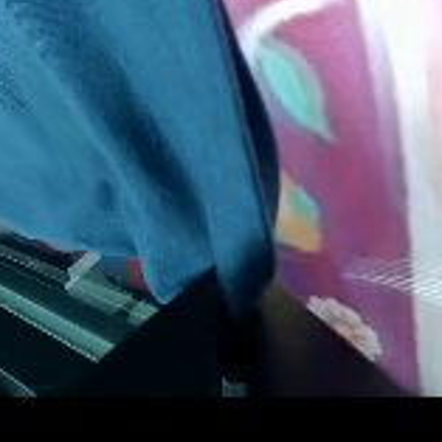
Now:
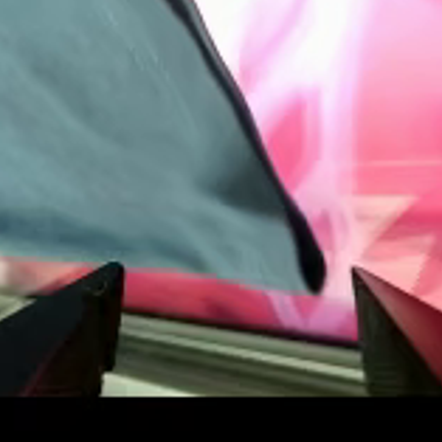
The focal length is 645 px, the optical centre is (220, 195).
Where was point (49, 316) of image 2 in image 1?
on the gripper
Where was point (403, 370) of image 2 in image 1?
on the gripper
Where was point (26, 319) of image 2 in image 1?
on the gripper
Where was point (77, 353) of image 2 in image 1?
on the gripper
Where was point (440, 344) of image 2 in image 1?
on the gripper
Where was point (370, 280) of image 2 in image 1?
on the gripper
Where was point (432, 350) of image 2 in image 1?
on the gripper
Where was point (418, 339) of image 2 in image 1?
on the gripper
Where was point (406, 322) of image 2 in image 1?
on the gripper
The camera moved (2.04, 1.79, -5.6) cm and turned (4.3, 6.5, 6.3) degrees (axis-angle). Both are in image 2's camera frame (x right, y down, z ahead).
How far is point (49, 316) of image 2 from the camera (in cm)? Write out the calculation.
Same point in image 1: it moves with the camera, so can't triangulate
Depth ≈ 12.8 cm
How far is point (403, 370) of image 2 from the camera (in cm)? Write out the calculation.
Same point in image 1: it moves with the camera, so can't triangulate
Depth ≈ 12.9 cm
